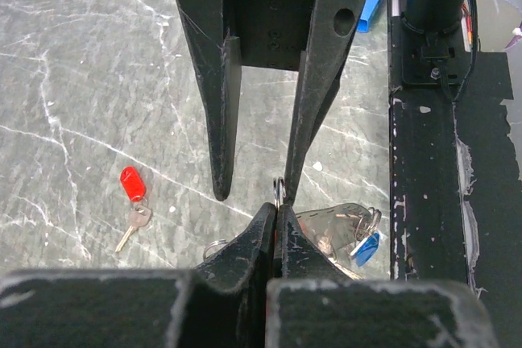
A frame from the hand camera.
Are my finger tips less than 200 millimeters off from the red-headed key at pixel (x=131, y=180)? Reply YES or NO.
NO
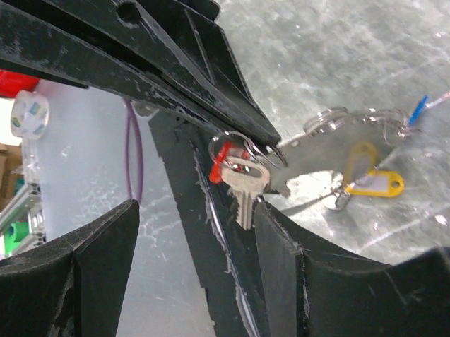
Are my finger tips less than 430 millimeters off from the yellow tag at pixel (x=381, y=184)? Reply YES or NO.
YES
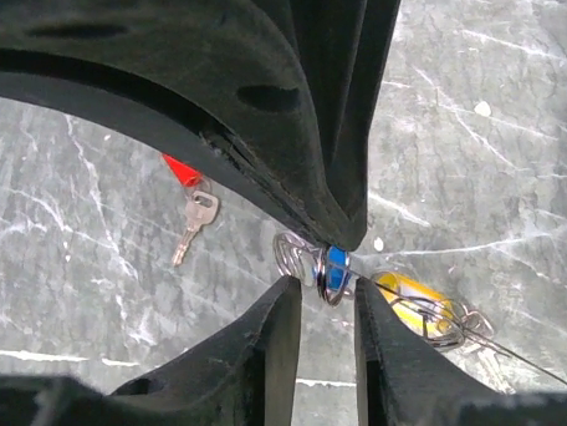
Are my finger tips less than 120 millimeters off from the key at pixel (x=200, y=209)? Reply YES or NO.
NO
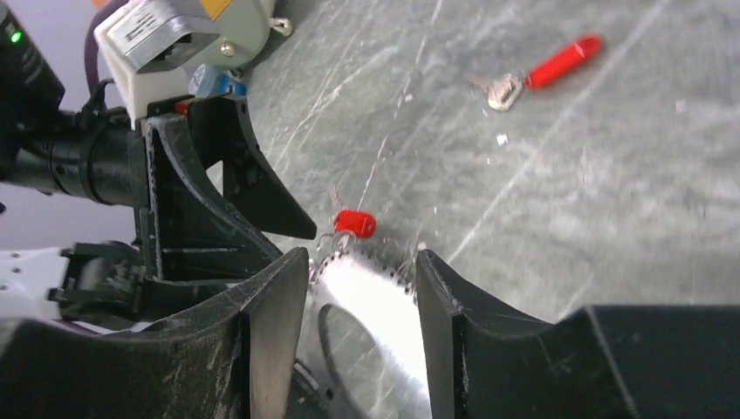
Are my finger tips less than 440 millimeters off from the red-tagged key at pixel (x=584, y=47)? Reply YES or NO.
YES
